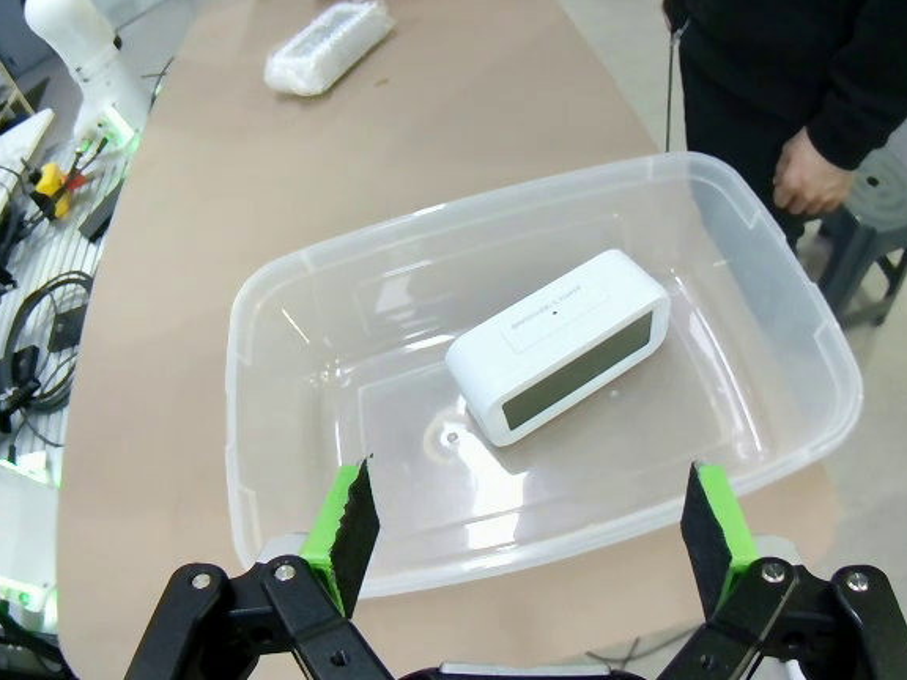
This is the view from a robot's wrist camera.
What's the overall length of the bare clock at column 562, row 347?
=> Measured end to end, the bare clock at column 562, row 347 is approximately 13.3 cm.
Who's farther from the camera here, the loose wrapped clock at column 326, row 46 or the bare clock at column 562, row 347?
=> Comparing the loose wrapped clock at column 326, row 46 with the bare clock at column 562, row 347, the object at greater depth is the loose wrapped clock.
